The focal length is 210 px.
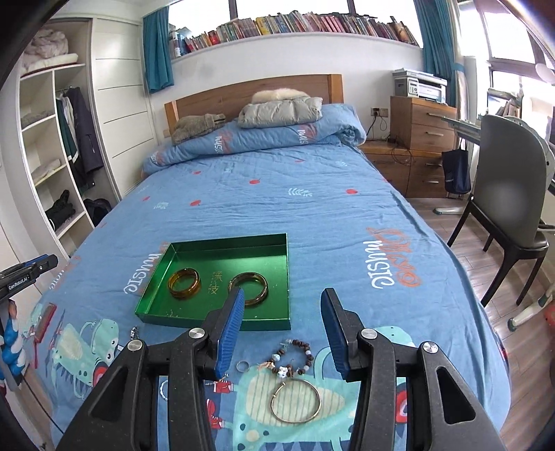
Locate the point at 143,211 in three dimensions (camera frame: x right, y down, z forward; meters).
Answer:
(-0.594, -0.108, 0.769)

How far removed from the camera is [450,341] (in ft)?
0.80

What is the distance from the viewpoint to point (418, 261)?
0.40 m

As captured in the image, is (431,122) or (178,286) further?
(431,122)

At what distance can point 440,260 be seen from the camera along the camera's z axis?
0.40m

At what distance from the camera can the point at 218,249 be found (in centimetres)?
50.1

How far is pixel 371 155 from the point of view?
139.6cm

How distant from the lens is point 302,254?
18.44 inches

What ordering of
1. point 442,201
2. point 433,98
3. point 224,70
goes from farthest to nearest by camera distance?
point 442,201
point 224,70
point 433,98

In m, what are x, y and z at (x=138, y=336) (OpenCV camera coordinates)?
(-0.287, 0.197, 0.319)

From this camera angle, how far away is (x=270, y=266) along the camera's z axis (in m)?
0.44

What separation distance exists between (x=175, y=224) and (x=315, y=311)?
20.97 inches

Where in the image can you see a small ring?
(243,365)

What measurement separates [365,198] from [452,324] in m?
0.48

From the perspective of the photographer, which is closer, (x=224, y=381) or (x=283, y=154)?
(x=224, y=381)

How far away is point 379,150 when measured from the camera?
138.4 centimetres

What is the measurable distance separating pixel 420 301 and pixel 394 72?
1.92 metres

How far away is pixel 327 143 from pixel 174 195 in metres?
0.97
